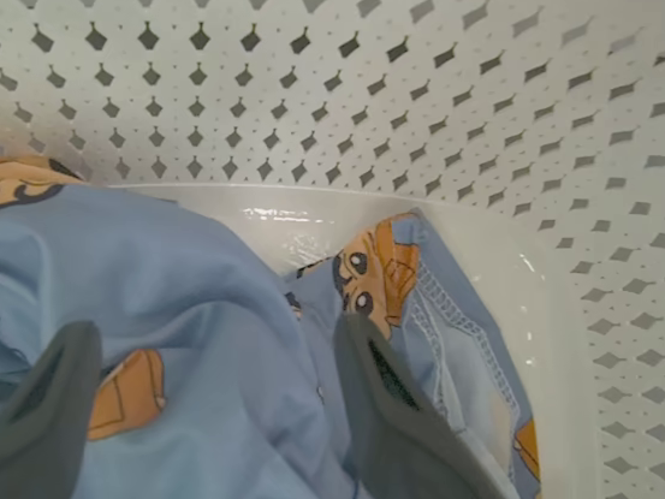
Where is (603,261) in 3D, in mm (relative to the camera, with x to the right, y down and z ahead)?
(86, 4, 206)

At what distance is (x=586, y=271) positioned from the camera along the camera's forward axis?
0.695ft

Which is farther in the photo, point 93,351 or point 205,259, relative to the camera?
point 205,259

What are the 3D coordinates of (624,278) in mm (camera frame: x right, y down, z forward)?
(90, 9, 201)

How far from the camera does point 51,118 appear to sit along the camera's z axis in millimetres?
147

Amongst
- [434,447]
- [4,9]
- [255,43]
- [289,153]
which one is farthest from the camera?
[289,153]

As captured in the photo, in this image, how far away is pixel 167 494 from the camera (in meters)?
0.128

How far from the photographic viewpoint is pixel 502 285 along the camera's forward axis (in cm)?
22.4

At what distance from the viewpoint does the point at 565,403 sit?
220 millimetres

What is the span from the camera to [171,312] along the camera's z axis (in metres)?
0.140

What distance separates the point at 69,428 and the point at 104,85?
3.67 inches

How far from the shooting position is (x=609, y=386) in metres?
0.212

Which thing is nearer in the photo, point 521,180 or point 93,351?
point 93,351

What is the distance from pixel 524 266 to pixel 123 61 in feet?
0.510

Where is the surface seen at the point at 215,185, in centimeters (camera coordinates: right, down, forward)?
(-3.9, -2.1, 19.4)

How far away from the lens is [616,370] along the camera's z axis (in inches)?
8.25

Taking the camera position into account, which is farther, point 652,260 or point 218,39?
point 652,260

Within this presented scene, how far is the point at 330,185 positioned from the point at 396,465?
0.440 ft

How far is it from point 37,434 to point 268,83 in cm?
10.6

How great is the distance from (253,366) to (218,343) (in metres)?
0.010

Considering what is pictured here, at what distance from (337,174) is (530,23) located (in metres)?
0.078

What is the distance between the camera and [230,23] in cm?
13.0

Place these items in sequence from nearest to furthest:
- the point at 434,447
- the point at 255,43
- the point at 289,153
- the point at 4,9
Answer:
the point at 434,447 → the point at 4,9 → the point at 255,43 → the point at 289,153
